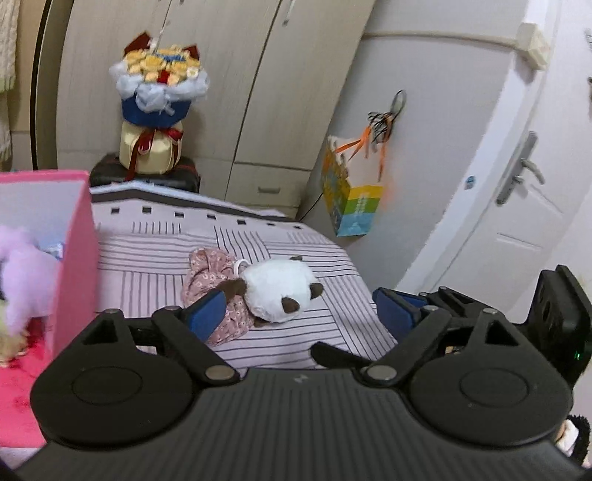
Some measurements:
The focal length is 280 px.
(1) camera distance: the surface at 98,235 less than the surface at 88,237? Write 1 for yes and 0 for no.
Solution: 0
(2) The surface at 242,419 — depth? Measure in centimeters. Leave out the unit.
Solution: 4.3
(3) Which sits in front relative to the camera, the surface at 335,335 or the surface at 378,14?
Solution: surface at 335,335
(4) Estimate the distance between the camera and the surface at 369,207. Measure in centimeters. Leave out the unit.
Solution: 75.3
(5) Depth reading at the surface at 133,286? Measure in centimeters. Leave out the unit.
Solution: 26.5
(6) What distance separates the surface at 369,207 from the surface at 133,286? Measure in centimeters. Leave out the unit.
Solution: 63.2
